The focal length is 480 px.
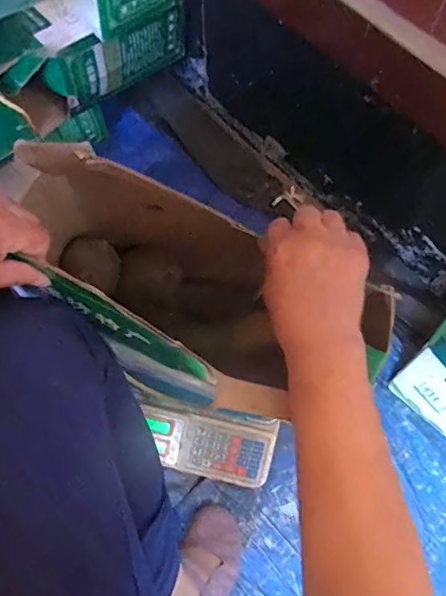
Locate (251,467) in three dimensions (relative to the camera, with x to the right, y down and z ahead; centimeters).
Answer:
(4.3, 25.2, 70.3)

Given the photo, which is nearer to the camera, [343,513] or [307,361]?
[343,513]

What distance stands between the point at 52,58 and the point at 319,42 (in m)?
0.403

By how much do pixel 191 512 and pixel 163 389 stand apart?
0.768ft

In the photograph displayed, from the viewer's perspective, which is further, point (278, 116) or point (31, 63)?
point (278, 116)

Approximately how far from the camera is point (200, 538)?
2.171 feet

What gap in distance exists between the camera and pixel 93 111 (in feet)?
2.838

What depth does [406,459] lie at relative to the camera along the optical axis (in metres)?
0.740

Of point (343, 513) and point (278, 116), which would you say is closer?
point (343, 513)

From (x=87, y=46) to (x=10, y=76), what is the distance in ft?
0.388

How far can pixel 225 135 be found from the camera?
992 mm

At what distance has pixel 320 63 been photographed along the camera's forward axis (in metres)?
0.810

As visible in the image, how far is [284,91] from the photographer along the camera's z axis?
88.6cm

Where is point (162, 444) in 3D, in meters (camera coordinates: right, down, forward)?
(-0.090, 0.219, 0.713)

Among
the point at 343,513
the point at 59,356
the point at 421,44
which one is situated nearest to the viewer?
the point at 343,513

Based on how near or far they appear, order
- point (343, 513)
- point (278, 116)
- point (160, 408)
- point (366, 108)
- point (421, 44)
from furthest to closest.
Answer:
point (278, 116)
point (366, 108)
point (160, 408)
point (421, 44)
point (343, 513)

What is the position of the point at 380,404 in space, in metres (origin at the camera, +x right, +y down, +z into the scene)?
(0.264, 0.179, 0.786)

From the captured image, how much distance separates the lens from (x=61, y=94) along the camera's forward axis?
2.536 feet

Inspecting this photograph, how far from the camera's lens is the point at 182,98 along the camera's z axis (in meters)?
0.993

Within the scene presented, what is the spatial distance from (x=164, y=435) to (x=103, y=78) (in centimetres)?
56.6

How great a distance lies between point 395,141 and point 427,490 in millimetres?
556

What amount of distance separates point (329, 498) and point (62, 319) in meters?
0.267

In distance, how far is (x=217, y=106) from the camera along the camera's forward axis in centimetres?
98.1
